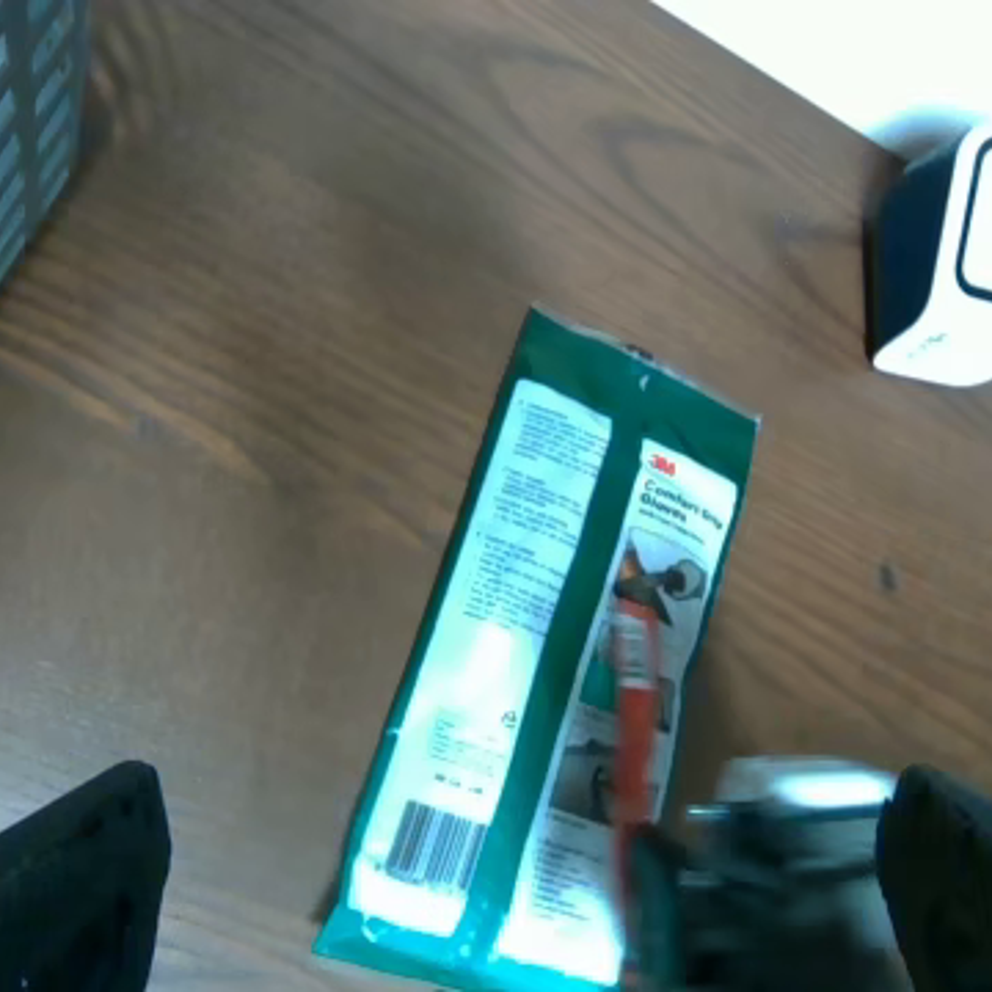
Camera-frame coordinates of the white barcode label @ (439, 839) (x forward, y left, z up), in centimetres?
(36.7, 3.2, -14.0)
